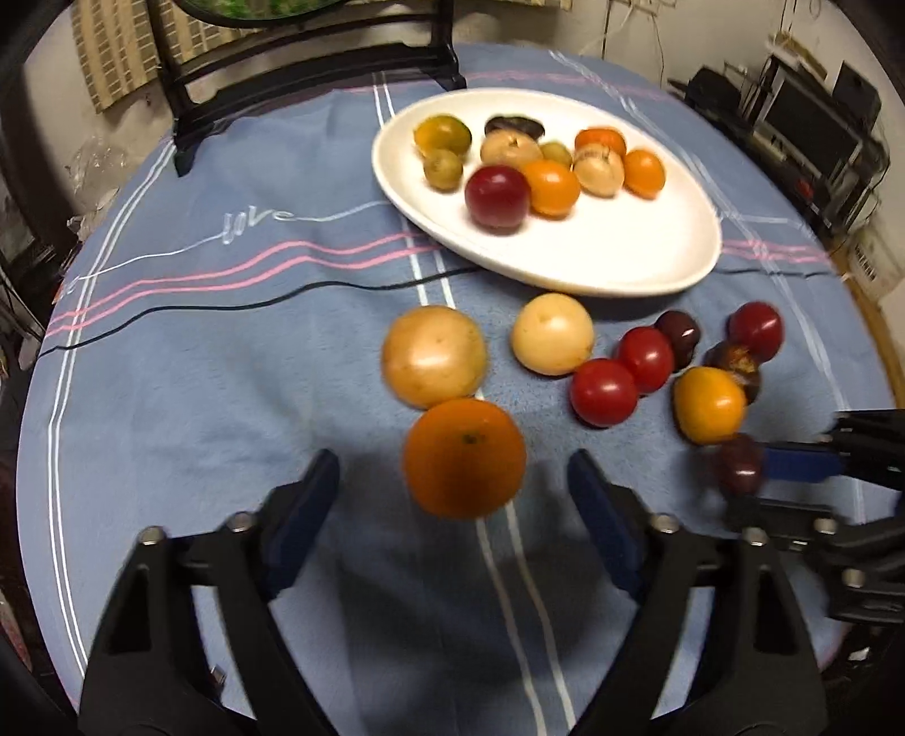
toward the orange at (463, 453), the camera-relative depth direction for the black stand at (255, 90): closer
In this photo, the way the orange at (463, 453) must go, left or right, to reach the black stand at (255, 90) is left.
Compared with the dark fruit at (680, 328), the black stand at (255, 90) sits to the left in the photo.
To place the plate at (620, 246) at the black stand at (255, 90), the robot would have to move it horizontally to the left in the image.
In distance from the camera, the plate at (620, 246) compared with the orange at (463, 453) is farther.
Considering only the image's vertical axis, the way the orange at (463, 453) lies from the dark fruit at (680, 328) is down.
